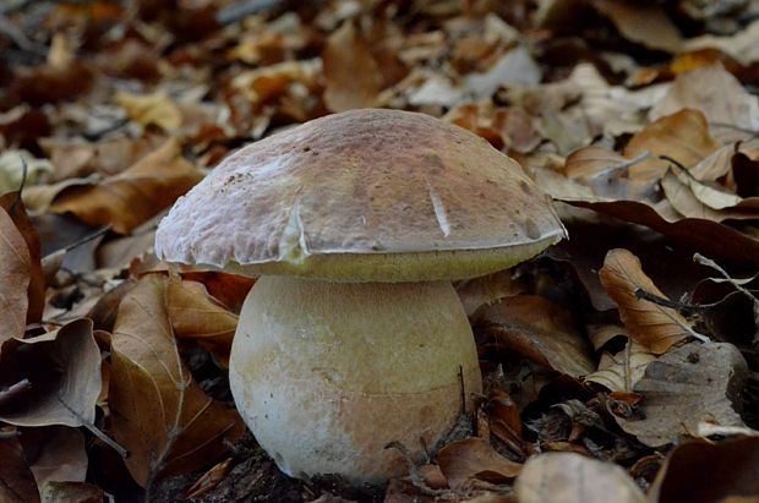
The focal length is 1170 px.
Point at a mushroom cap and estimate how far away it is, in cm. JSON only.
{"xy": [361, 204], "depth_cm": 32.2}
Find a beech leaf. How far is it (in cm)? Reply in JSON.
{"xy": [160, 392], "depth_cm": 38.9}
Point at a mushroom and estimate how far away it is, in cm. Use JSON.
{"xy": [358, 278], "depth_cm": 32.9}
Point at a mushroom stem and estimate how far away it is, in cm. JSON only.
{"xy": [350, 372], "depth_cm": 35.0}
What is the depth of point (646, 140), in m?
0.485
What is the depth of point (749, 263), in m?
0.394
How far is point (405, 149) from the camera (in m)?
0.341
